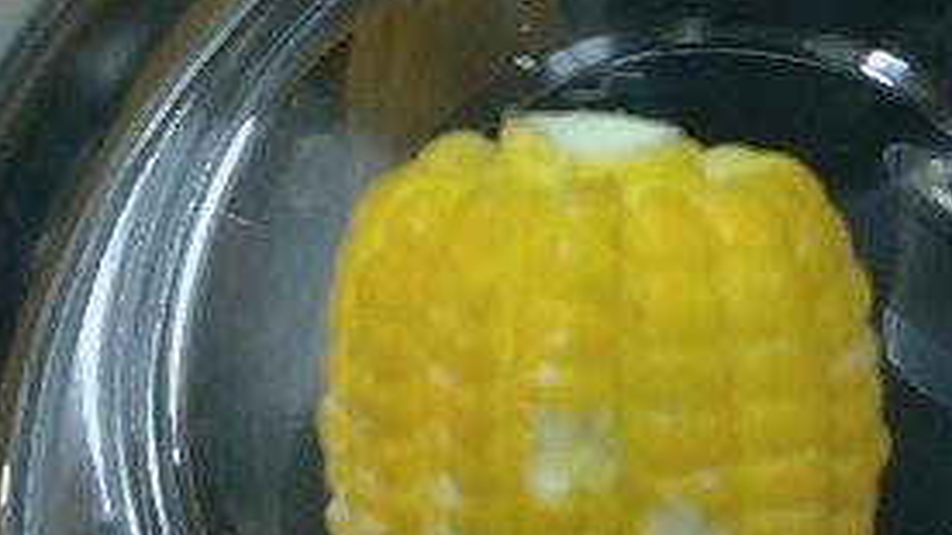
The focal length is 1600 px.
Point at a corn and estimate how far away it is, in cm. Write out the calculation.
Pixel: (605, 415)
Endpoints: (329, 510), (870, 510)
Apparent size = 870 - 329 = 541 px
True size ≈ 5.1 cm
Depth = focal length · true size / apparent size = 1600 · 5.1 / 541 = 15.1 cm
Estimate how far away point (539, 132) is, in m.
0.158
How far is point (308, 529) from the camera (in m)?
0.265
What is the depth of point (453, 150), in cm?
16.1
